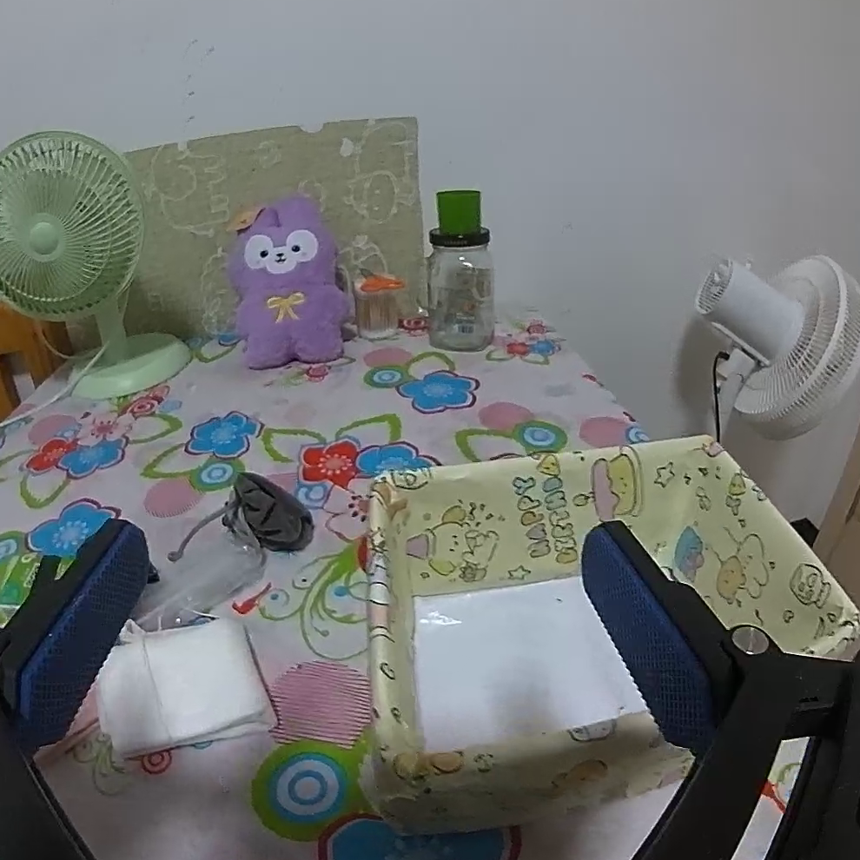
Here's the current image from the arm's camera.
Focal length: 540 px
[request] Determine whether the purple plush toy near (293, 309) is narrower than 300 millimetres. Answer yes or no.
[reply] yes
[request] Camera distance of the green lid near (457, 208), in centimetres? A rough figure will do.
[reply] around 58 centimetres
